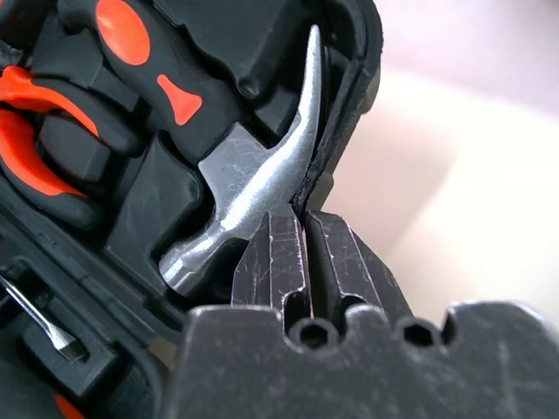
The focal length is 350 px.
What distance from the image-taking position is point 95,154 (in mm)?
156

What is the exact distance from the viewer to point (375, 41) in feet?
0.332

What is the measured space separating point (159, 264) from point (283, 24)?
0.094 metres

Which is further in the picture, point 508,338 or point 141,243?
point 141,243

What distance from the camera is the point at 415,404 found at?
4.1 cm

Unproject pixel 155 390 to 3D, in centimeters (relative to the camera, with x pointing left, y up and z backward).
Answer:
(4.4, -6.7, -12.5)

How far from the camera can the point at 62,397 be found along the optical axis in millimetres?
140

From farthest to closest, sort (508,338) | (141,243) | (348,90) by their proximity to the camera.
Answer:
(141,243)
(348,90)
(508,338)

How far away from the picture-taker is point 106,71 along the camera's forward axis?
14.5 centimetres

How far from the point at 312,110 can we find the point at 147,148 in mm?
75

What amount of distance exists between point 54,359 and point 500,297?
0.638ft

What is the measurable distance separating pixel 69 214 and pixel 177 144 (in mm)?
69

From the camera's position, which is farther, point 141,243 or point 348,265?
point 141,243

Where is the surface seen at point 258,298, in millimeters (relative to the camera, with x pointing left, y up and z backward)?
(4, -17, -65)

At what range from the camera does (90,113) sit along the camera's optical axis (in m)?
0.153

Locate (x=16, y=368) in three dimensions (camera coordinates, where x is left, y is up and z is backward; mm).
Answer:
(109, -68, -143)

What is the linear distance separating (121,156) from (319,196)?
98 millimetres

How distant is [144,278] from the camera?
133 mm

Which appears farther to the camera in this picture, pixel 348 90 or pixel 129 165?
pixel 129 165

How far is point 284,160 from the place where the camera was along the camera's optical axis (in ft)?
0.363

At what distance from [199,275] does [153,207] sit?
3.3 centimetres

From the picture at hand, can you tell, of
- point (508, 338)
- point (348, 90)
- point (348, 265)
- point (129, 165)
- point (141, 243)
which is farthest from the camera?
point (129, 165)

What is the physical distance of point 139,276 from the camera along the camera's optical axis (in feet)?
0.440
